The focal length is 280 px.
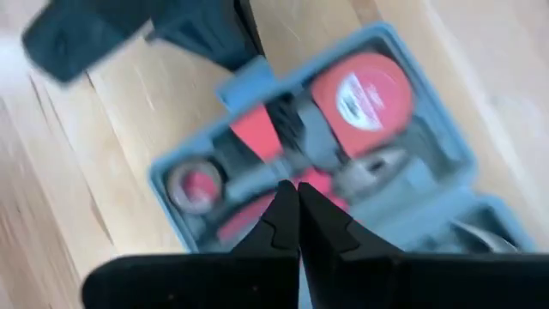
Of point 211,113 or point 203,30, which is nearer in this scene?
point 203,30

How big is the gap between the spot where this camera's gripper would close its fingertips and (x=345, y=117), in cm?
9.6

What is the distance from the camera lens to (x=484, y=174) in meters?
0.197

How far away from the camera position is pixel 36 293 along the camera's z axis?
0.251 metres

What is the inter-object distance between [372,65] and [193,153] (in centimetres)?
14.8

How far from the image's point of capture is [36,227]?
24.9 centimetres

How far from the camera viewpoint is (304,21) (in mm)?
215

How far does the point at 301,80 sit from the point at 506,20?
0.150 m

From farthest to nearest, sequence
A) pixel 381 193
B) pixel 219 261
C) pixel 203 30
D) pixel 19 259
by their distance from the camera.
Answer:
pixel 19 259 → pixel 381 193 → pixel 203 30 → pixel 219 261

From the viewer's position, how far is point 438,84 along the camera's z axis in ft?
0.661

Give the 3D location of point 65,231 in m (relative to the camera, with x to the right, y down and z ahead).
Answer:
(-0.185, 0.068, 0.245)

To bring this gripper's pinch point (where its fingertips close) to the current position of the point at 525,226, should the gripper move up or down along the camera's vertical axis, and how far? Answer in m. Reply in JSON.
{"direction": "down", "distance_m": 0.031}

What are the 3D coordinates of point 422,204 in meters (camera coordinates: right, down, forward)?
(0.106, 0.035, 0.197)

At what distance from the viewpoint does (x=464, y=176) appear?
0.652 ft

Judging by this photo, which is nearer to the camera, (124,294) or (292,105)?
(124,294)

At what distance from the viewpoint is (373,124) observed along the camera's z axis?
0.600 ft

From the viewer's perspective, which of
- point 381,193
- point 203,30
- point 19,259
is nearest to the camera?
point 203,30

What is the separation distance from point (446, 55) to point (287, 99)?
120mm

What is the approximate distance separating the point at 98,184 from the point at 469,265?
27.2cm

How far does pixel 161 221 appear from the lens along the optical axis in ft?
0.765

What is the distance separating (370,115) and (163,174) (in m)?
0.168

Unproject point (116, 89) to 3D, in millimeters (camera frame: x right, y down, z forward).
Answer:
(-135, -56, 238)

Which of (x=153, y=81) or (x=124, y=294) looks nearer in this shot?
(x=124, y=294)

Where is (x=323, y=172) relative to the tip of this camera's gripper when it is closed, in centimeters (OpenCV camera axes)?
(2.6, -0.6, 9.3)

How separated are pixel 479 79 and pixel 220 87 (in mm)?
192

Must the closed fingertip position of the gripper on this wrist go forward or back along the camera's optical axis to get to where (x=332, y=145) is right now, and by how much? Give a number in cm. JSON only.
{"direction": "forward", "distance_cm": 8.7}

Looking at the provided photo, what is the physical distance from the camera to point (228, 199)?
0.218 meters
